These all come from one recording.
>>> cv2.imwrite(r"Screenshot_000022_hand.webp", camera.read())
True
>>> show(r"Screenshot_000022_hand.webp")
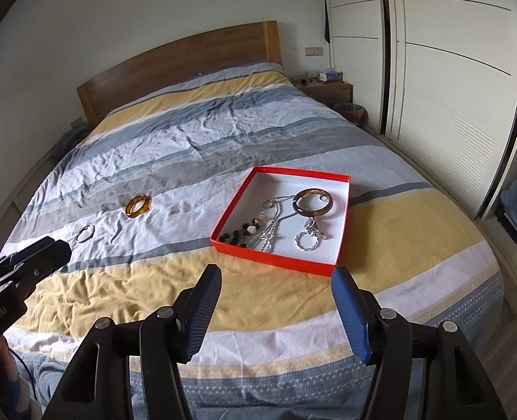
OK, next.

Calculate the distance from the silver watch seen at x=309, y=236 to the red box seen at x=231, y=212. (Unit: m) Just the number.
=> 0.15
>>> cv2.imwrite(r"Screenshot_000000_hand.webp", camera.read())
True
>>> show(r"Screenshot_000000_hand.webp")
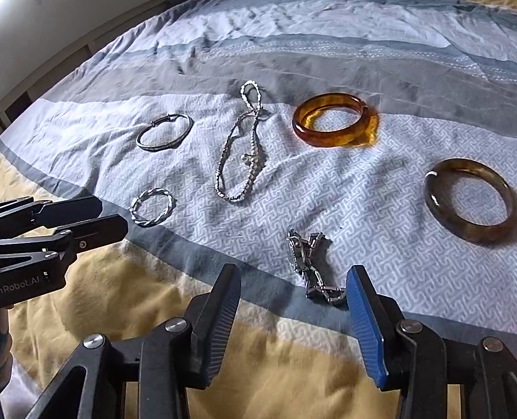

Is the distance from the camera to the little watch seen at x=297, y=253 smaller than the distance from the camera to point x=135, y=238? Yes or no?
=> yes
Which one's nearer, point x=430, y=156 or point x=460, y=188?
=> point x=460, y=188
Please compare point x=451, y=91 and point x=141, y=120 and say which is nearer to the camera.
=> point x=451, y=91
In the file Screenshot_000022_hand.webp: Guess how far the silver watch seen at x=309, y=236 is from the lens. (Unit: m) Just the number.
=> 0.37
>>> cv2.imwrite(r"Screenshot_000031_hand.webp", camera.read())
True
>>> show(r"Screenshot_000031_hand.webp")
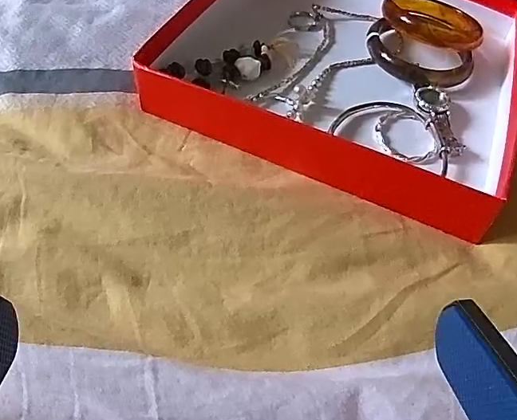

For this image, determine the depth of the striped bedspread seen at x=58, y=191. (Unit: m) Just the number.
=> 0.24
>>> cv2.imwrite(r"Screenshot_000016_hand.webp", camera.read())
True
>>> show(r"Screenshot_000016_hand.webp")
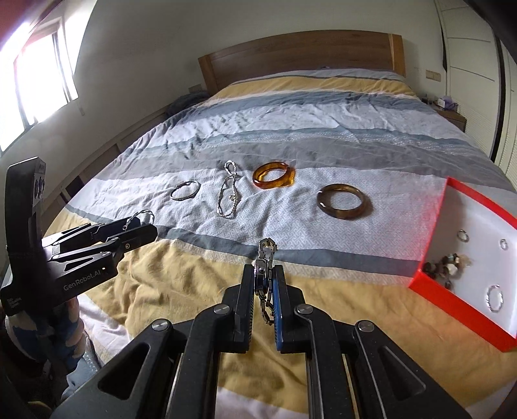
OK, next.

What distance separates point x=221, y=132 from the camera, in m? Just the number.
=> 0.67
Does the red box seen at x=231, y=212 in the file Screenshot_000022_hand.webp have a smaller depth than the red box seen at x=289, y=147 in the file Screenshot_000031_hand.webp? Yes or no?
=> no
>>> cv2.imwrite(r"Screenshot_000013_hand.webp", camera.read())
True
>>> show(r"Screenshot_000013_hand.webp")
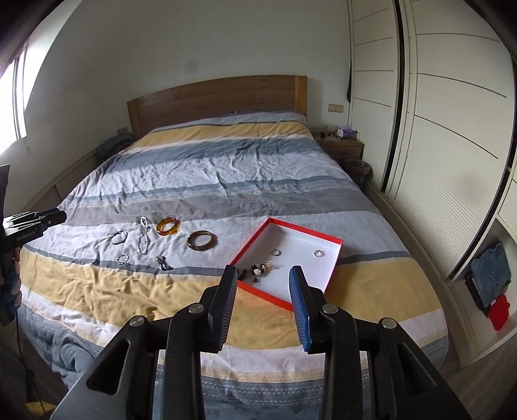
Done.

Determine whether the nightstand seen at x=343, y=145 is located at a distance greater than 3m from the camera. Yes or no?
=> no
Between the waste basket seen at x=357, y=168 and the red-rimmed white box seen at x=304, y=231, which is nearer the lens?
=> red-rimmed white box
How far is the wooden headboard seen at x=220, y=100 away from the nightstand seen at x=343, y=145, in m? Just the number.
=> 1.22
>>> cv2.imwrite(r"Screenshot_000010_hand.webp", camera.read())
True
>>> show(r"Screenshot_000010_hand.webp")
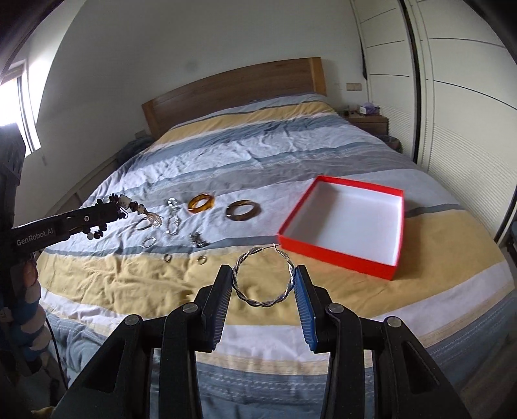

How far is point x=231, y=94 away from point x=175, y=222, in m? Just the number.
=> 1.60
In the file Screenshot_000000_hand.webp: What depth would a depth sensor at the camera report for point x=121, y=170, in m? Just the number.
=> 0.28
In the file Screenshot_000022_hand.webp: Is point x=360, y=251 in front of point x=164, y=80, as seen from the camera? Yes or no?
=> yes
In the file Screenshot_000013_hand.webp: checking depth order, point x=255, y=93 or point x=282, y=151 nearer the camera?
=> point x=282, y=151
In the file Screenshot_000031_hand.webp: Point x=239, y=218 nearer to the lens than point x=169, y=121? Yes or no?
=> yes
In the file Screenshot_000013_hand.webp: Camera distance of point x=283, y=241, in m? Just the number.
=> 0.51
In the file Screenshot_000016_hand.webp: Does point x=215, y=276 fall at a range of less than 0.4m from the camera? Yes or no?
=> yes
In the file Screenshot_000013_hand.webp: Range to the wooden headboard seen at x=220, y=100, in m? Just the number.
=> 1.61
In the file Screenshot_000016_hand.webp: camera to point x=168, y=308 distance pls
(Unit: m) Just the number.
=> 0.21
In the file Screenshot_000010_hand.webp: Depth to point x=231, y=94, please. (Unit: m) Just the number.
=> 1.58
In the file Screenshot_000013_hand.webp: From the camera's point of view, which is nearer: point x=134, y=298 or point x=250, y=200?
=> point x=134, y=298
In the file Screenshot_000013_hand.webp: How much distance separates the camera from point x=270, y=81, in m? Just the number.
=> 1.52
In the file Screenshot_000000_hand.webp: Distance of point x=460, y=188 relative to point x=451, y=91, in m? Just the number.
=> 0.16
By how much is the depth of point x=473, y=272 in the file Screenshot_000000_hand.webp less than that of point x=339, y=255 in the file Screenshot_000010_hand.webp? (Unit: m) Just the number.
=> 0.15
